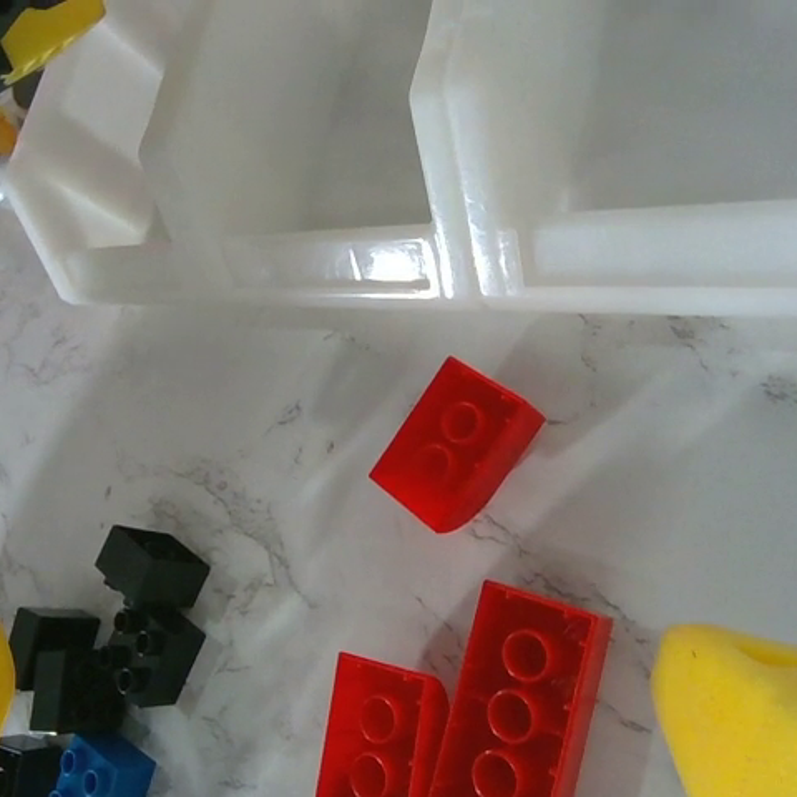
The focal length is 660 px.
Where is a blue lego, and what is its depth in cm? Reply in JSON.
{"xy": [98, 764], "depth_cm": 25.2}
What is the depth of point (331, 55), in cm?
30.8
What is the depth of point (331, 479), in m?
0.25
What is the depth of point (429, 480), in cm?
20.4
